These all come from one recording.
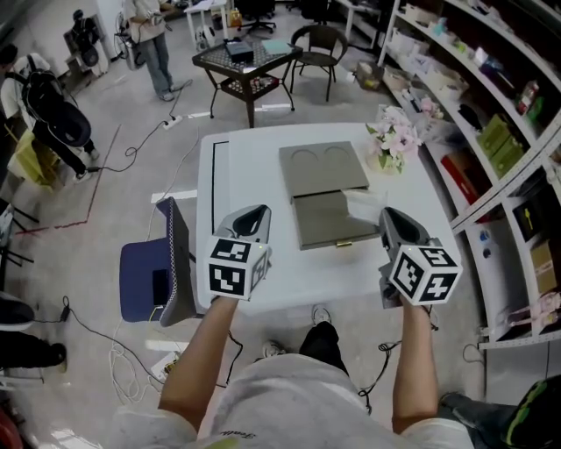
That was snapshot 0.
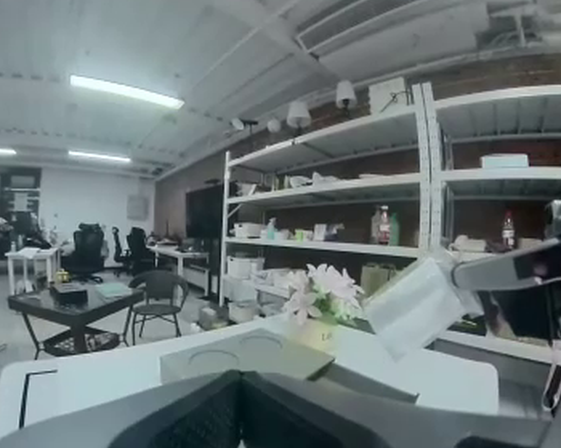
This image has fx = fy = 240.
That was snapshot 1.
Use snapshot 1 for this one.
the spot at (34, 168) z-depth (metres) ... 3.99
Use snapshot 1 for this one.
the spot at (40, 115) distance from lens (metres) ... 2.59
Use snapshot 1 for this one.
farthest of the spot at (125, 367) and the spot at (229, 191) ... spot at (229, 191)
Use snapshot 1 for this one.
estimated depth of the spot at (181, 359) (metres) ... 0.32
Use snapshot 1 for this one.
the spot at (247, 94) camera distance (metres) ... 3.13
